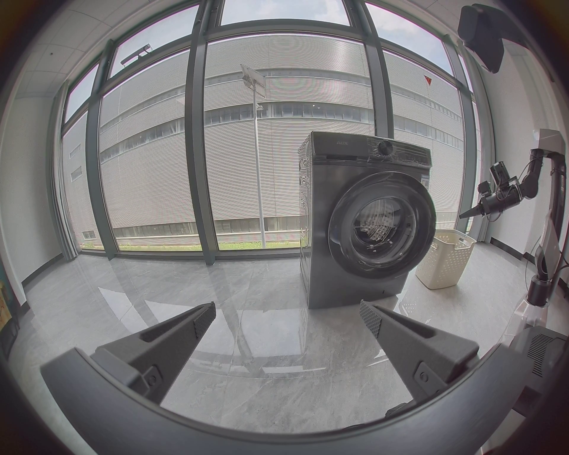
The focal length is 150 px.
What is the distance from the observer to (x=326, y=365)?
472 millimetres

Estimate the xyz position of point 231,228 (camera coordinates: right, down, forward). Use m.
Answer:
(-0.457, 0.012, 1.301)

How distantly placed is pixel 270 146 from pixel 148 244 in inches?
62.91

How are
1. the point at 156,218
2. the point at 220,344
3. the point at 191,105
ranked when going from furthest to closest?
the point at 156,218 > the point at 191,105 > the point at 220,344

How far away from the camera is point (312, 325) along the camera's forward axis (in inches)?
26.48

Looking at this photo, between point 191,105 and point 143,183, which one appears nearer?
point 191,105

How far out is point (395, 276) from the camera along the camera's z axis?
672 millimetres

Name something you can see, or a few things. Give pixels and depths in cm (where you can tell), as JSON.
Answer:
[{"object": "machine", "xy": [367, 219], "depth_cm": 60.9}, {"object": "basket", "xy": [446, 258]}]

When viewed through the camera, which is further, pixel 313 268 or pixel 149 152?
pixel 149 152

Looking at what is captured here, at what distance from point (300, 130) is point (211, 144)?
0.703m

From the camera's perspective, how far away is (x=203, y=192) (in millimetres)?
1106

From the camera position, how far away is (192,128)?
87.9cm

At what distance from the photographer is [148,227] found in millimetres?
1274

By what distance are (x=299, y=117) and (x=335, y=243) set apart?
0.997m

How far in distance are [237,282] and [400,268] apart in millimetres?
1003

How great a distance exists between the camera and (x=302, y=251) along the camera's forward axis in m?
0.908

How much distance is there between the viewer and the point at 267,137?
1071 mm

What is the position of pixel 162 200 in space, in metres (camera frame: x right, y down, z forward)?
(-1.117, -0.245, 1.190)
